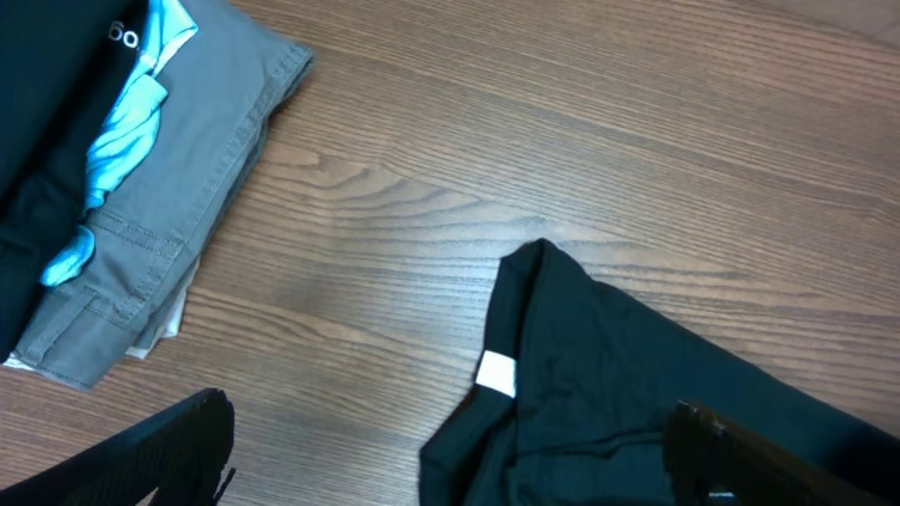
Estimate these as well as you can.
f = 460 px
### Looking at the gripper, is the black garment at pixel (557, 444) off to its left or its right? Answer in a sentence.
The side of the gripper that the black garment at pixel (557, 444) is on is the right.

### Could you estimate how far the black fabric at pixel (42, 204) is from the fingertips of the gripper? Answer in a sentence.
The Euclidean distance from the gripper fingertips to the black fabric at pixel (42, 204) is 26.7 cm.

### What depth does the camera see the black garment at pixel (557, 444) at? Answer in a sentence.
From the lens, the black garment at pixel (557, 444) is about 35.2 cm away.

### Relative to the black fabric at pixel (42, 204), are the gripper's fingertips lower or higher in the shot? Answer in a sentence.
In the shot, the gripper's fingertips appear lower than the black fabric at pixel (42, 204).

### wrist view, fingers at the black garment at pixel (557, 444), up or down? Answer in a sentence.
Judging by the wrist camera, the tool tip reaches alignment with the black garment at pixel (557, 444) by moving down.

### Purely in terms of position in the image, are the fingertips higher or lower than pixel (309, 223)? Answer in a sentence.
The fingertips are lower in the image.

